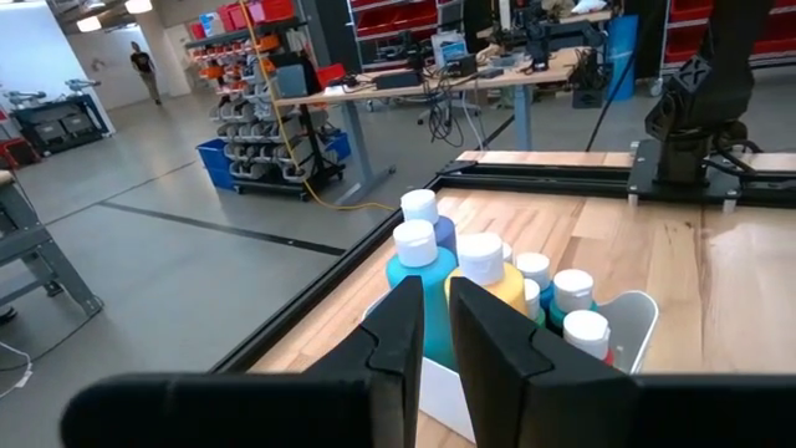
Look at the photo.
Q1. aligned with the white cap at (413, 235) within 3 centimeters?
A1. no

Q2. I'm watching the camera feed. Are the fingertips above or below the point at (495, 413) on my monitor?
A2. above

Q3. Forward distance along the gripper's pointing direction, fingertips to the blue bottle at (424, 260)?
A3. 14.8 centimeters

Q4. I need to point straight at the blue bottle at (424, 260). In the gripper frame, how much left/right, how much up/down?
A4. 0.5 centimeters to the right / 5.7 centimeters down

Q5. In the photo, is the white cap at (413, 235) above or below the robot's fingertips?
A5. above

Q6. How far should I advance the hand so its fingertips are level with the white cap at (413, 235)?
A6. 15.2 centimeters

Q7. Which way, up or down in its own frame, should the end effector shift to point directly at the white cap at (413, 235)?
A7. down

